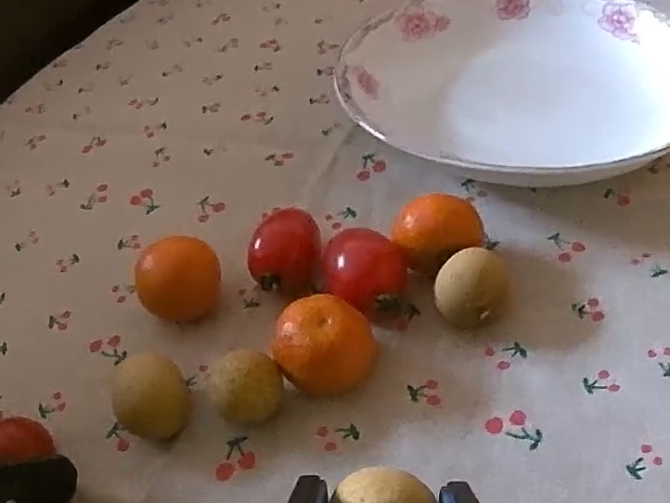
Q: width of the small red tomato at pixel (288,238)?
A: 27 mm
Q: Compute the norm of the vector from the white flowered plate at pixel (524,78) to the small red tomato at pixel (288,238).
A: 170 mm
